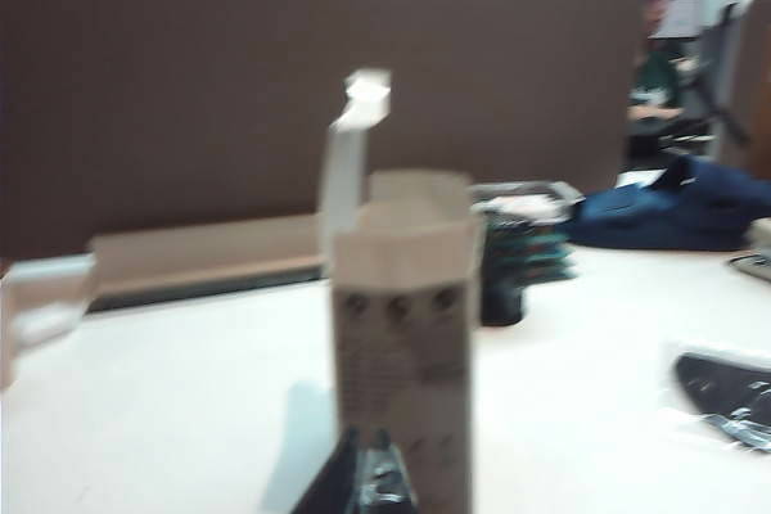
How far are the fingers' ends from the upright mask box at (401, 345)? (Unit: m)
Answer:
0.212 m
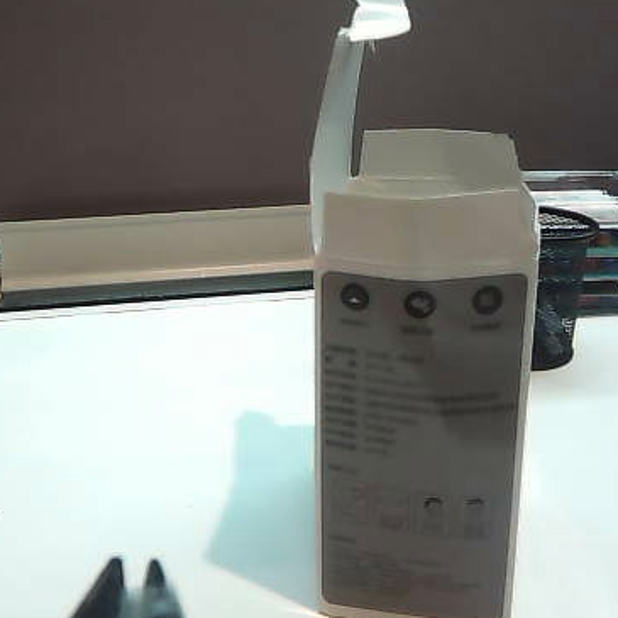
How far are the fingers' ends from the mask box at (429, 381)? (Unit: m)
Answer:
0.207 m
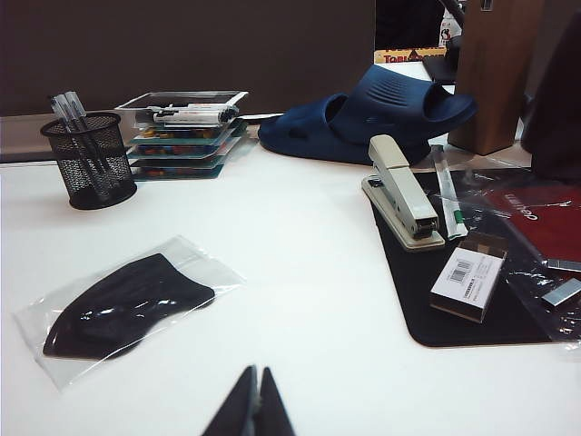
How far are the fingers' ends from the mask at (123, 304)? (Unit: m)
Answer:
0.290 m
